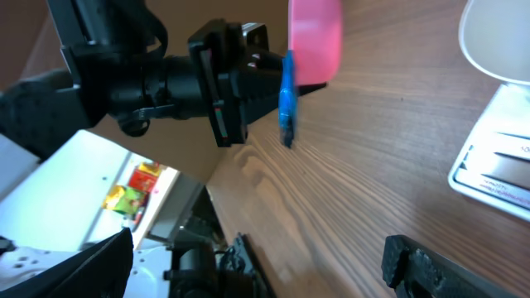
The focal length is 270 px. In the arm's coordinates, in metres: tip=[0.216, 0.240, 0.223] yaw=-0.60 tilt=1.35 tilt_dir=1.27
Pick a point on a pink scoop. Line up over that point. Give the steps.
Pink scoop: pixel (315, 15)
Spot straight below the gripper: below the image
Gap right in the image ~ 0.043 m
Gap up in the image ~ 0.148 m
Image right, in the arm's axes = (cos(yaw), sin(yaw)) = (cos(-0.60), sin(-0.60)) = (0.825, -0.565)
Image up, in the arm's axes = (-sin(yaw), cos(yaw)) = (0.565, 0.825)
Move = gap right * image right + gap up * image up = 0.043 * (0.825, -0.565) + 0.148 * (0.565, 0.825) = (0.119, 0.098) m
Target = tip + move = (0.216, 0.240) + (0.119, 0.098) = (0.335, 0.338) m
Distance to move = sqrt(0.119**2 + 0.098**2) = 0.154 m
Already lined up (within 0.02 m)? 0.154 >= 0.02, so no
